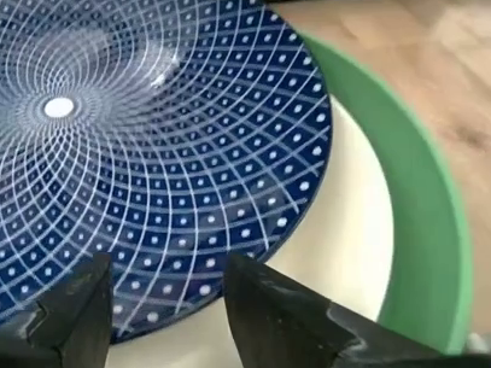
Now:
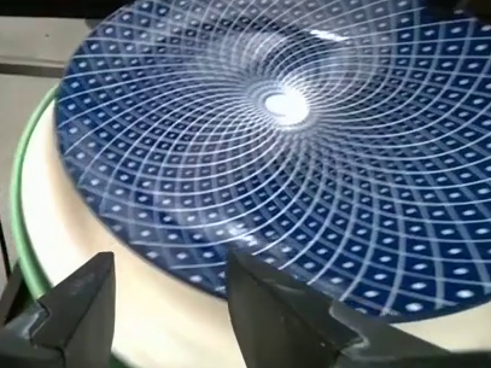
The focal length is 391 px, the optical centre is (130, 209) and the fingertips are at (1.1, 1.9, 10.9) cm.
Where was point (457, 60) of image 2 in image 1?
[233, 36]
